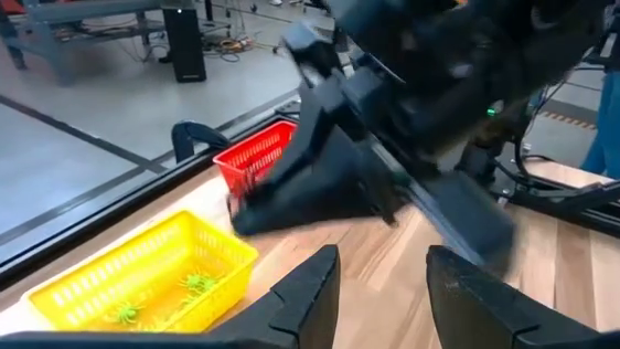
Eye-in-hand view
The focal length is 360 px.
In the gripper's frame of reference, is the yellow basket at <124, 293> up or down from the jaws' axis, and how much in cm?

down: 15 cm

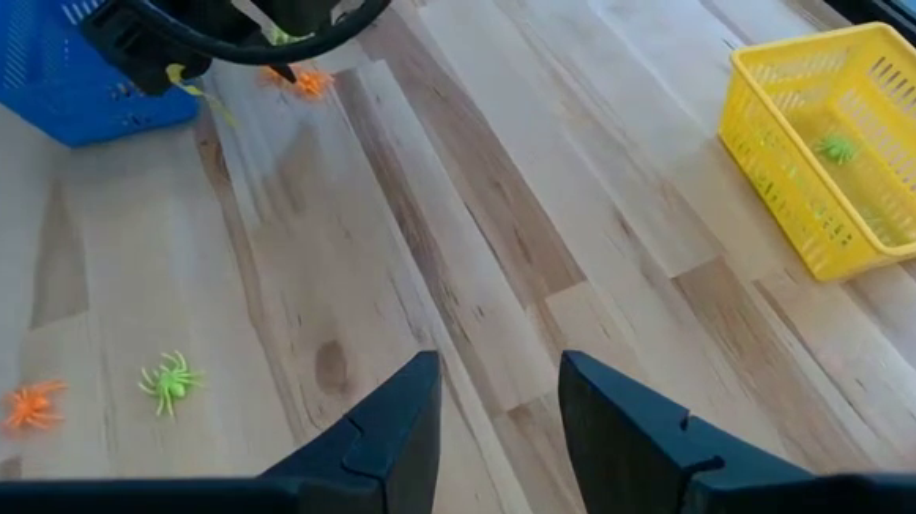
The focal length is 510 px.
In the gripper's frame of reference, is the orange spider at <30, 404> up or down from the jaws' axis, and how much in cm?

down: 9 cm

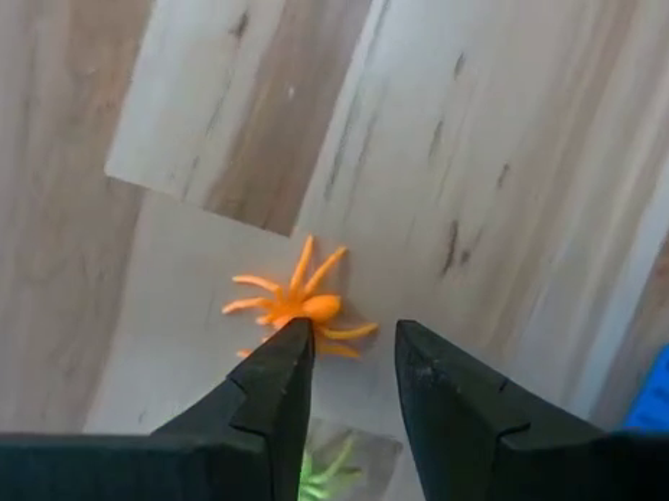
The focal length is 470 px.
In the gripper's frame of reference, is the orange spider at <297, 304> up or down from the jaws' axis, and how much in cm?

up: 1 cm

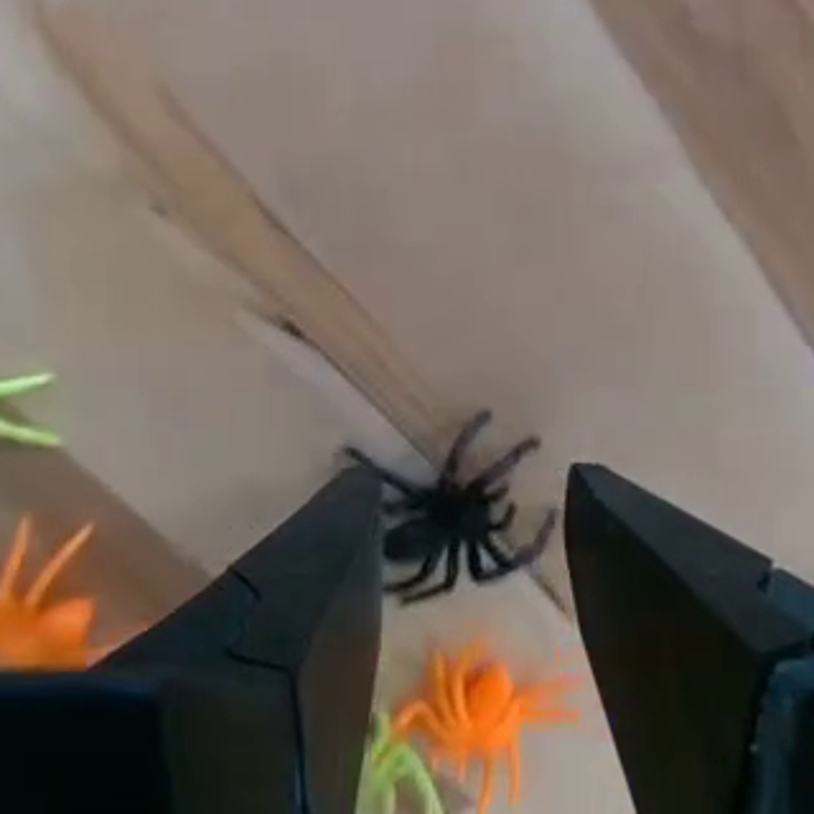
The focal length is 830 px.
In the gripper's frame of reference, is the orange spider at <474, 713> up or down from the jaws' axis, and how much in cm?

down: 5 cm

